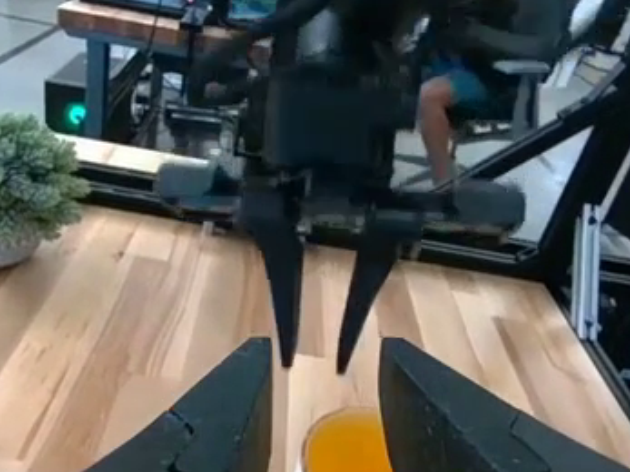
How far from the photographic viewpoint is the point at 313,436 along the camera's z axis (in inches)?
12.28

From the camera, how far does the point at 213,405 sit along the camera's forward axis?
0.075 meters

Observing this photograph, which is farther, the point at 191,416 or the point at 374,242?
the point at 374,242

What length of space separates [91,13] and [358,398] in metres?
1.517

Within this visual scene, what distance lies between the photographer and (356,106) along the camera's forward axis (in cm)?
24.1

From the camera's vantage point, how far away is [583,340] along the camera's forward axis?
64.7 cm

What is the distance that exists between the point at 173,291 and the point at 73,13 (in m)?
1.366

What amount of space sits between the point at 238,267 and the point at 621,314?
491 mm

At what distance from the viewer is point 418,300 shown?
648 mm

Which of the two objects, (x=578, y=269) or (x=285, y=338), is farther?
(x=578, y=269)

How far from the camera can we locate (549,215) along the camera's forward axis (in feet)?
2.418

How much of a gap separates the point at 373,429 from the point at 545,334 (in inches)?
14.71

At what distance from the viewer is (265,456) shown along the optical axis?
3.56 inches

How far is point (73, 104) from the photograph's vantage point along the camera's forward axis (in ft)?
7.271

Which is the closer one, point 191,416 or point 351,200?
point 191,416

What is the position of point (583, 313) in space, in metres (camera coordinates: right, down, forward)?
(0.298, 0.087, 0.669)

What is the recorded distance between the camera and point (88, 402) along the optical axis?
16.64 inches

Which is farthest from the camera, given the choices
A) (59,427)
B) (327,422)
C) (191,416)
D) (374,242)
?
(59,427)

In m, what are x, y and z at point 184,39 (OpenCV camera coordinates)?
(-0.374, -0.557, 1.671)

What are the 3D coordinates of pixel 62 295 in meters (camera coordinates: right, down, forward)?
(-0.232, 0.054, 0.523)

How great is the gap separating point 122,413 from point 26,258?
0.733 ft

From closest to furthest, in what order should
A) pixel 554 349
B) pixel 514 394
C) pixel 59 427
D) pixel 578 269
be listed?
pixel 59 427
pixel 514 394
pixel 554 349
pixel 578 269

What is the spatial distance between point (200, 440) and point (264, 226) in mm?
227
